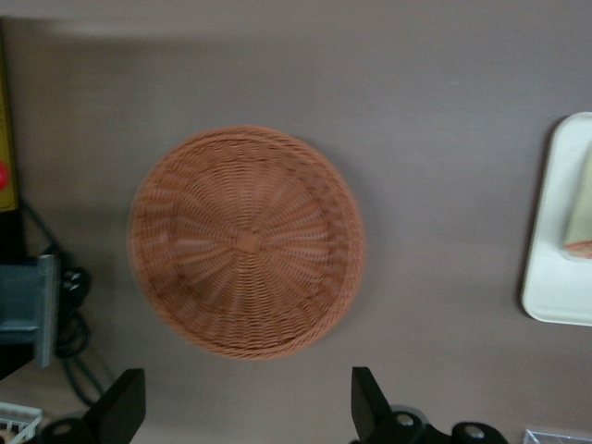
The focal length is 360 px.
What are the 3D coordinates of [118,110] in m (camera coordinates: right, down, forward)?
(-0.241, -0.156, 0.479)

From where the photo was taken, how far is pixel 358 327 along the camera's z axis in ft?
1.640

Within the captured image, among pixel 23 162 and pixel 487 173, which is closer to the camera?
pixel 487 173

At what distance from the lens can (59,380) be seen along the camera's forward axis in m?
0.561

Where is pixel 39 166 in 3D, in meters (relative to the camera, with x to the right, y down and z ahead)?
(-0.365, -0.085, 0.502)

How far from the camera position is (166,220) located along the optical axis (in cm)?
47.6

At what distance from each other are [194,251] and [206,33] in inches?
11.09

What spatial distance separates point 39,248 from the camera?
0.525 meters

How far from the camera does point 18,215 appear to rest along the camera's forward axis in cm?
51.1

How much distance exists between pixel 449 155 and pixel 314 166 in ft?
0.582

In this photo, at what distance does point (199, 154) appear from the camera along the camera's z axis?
1.438 feet

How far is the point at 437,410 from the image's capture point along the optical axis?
1.675 ft

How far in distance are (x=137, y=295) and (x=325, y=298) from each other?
27.6 centimetres

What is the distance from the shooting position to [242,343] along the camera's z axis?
472 mm

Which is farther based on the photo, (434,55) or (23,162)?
(23,162)

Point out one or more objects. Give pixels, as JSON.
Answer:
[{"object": "sandwich", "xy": [581, 217]}]

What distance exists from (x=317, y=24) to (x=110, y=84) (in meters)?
0.283

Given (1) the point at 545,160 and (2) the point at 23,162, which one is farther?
(2) the point at 23,162
